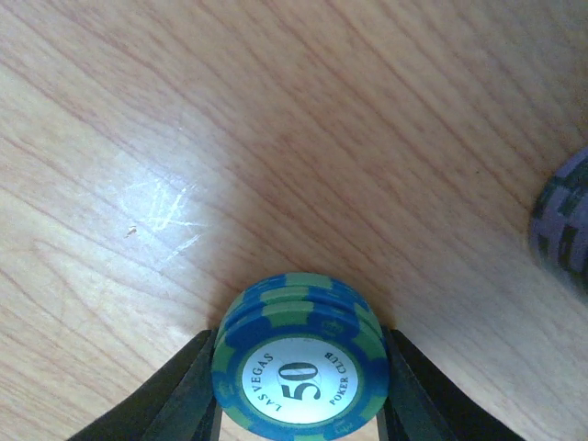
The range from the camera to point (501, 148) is 7.4cm.
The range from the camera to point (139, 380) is 10.4cm.
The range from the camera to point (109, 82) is 7.2cm.
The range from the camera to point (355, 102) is 7.2cm.
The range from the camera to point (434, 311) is 9.1cm.
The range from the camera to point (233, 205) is 8.1cm.
